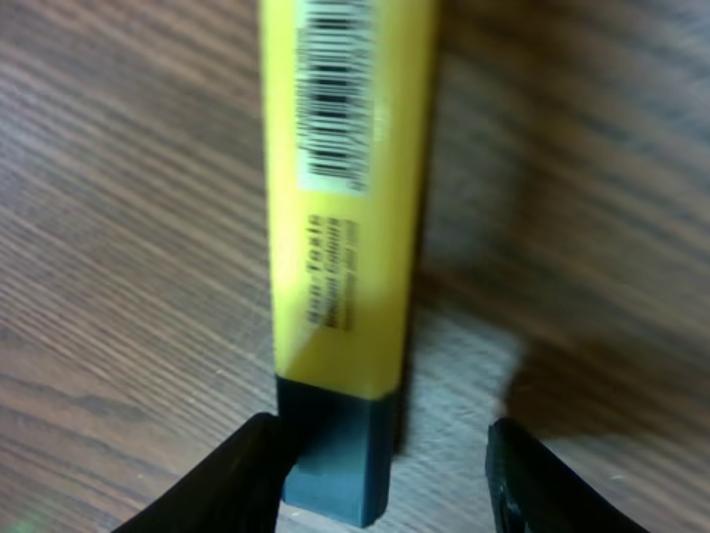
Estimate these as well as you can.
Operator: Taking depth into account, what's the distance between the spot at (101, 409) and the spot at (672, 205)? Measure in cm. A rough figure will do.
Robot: 15cm
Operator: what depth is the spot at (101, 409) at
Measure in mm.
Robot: 145mm
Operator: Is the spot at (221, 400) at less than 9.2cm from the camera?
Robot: no
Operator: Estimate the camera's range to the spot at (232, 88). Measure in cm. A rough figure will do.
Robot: 9cm
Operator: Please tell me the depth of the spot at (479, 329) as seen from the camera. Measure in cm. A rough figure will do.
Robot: 9cm
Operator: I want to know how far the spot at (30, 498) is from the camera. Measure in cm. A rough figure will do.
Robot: 18cm
